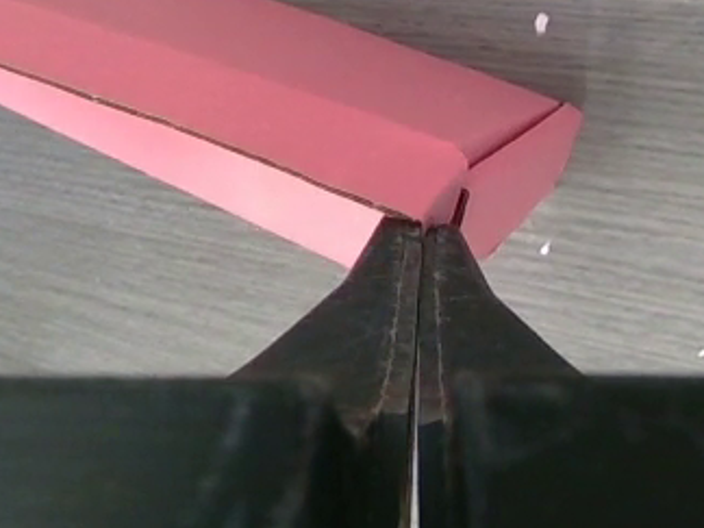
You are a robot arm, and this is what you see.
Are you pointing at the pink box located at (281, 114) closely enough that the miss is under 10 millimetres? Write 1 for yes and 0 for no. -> 0
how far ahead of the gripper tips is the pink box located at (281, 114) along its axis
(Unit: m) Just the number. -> 0.029
